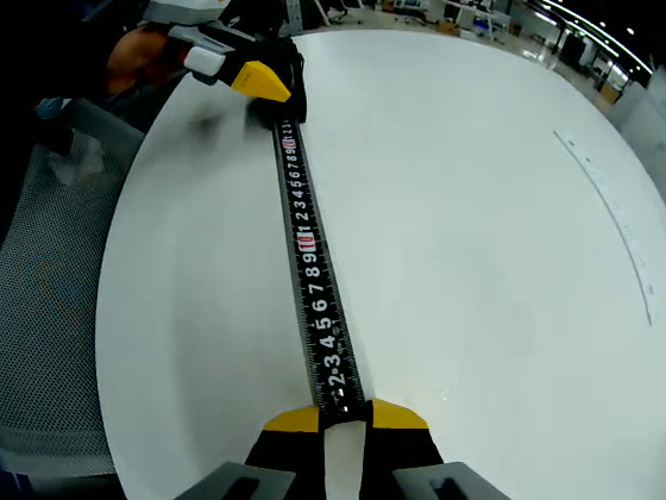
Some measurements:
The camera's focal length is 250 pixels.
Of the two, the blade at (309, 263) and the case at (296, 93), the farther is the case.
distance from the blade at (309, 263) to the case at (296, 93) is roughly 0.167m
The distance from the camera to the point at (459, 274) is 0.146m.
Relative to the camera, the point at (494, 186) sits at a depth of 0.176m.
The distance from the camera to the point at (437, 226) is 0.161m.
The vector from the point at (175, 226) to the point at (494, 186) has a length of 0.264m.
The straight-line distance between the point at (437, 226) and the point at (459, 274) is 0.036m.
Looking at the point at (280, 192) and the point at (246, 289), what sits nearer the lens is the point at (246, 289).
